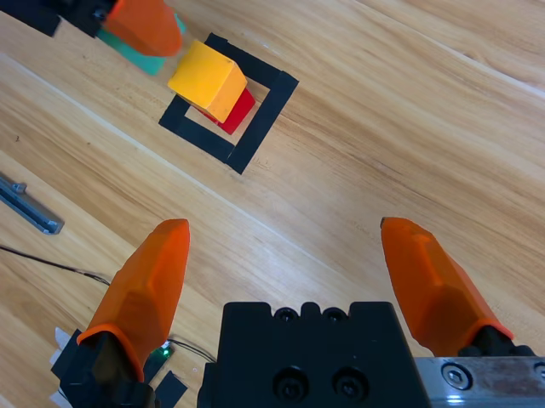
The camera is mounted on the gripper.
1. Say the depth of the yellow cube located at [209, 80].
The yellow cube located at [209, 80] sits 23.9 centimeters from the camera.
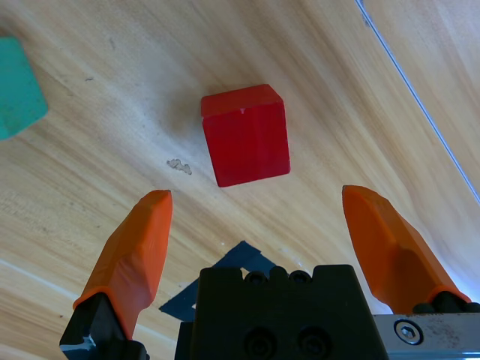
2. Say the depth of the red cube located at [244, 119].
The red cube located at [244, 119] sits 14.0 centimeters from the camera.
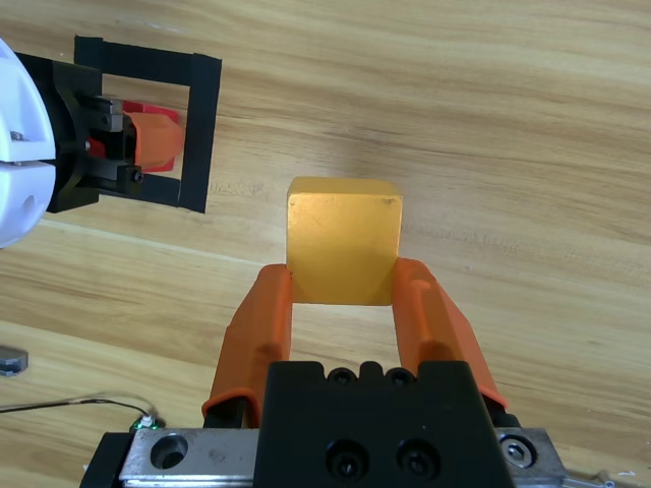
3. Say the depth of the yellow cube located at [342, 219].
The yellow cube located at [342, 219] sits 14.0 centimeters from the camera.
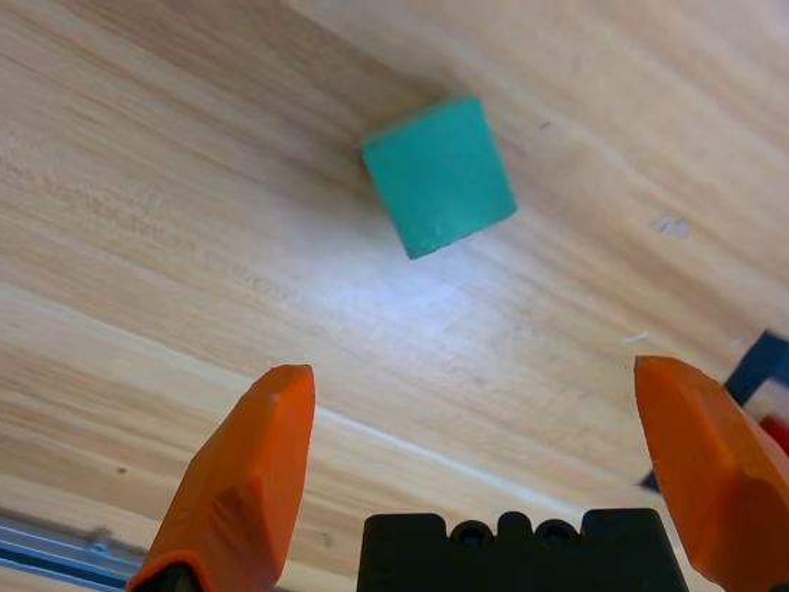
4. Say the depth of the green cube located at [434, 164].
The green cube located at [434, 164] sits 18.0 centimeters from the camera.
